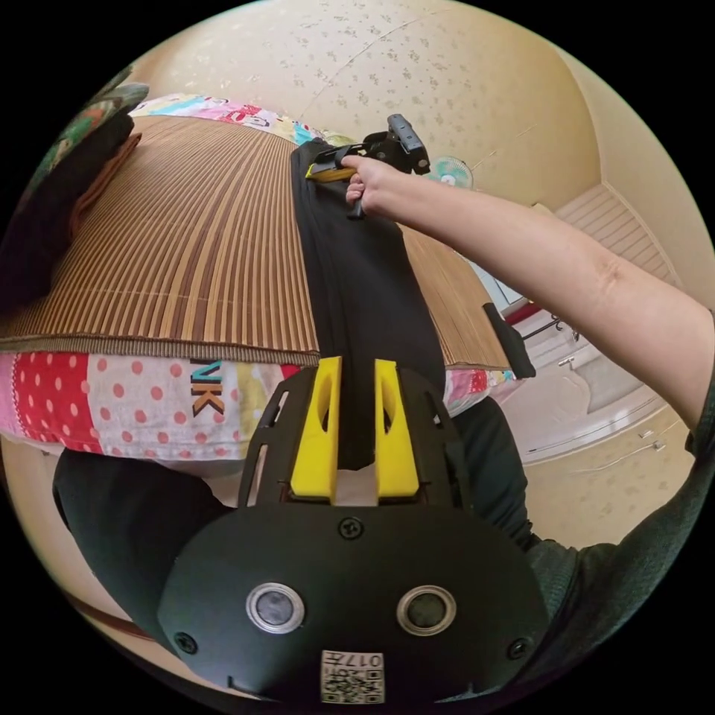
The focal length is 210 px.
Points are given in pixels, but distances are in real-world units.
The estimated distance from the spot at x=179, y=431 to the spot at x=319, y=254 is 10.4 inches.
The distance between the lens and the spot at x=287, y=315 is 8.1 inches.
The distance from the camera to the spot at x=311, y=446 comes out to 2.9 inches.
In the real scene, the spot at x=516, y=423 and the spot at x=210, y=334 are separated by 117.0 inches, point to point.
